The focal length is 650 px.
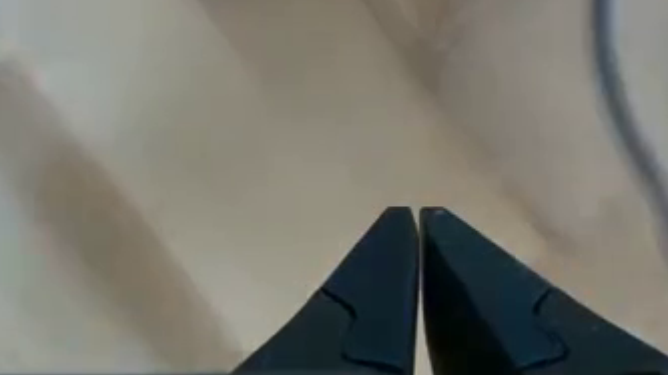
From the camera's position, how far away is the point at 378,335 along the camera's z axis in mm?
67

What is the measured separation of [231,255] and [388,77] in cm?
6.3

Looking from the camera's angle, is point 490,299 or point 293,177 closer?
point 490,299

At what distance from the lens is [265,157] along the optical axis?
17.4cm

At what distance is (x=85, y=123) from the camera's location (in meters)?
0.17

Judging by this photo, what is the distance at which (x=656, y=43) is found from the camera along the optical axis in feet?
0.60

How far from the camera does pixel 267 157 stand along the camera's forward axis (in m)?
0.17

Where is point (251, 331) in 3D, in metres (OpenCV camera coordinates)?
(-0.022, 0.038, 0.180)

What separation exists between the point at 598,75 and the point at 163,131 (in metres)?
0.12

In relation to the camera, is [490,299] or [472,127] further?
[472,127]

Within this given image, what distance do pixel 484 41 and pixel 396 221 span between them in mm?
95

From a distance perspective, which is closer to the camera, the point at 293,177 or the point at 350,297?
the point at 350,297

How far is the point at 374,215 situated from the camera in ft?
0.59

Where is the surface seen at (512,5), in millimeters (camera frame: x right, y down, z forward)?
(50, -51, 177)

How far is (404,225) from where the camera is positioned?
0.10m

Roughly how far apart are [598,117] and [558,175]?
2.1 cm

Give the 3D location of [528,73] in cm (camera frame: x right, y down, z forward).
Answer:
(5.5, -3.2, 18.0)

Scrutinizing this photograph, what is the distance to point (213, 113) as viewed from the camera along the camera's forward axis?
6.70 inches

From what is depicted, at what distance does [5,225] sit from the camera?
16.7 centimetres

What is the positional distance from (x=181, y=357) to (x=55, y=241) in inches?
1.73

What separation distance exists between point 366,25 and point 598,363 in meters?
0.13
